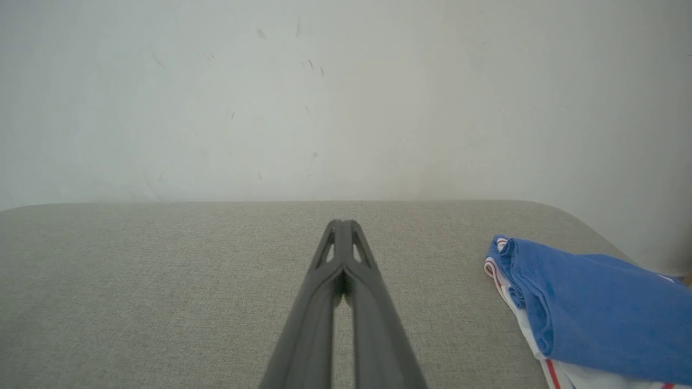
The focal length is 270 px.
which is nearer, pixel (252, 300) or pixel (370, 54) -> pixel (252, 300)
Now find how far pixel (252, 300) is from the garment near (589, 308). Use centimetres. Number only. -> 28.6
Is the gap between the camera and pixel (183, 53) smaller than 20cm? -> Nope.
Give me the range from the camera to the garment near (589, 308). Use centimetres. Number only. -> 20.8
